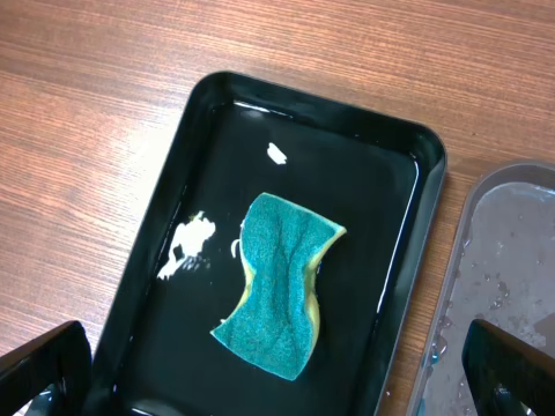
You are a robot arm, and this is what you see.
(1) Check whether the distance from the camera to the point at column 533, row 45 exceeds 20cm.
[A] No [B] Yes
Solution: [B] Yes
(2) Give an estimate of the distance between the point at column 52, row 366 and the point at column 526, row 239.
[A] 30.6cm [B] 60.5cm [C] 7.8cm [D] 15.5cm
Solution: [A] 30.6cm
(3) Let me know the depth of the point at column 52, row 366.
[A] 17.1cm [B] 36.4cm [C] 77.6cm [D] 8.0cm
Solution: [D] 8.0cm
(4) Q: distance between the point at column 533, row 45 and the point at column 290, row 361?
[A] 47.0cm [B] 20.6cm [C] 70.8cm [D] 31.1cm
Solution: [D] 31.1cm
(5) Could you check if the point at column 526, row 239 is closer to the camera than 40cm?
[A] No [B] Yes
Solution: [B] Yes
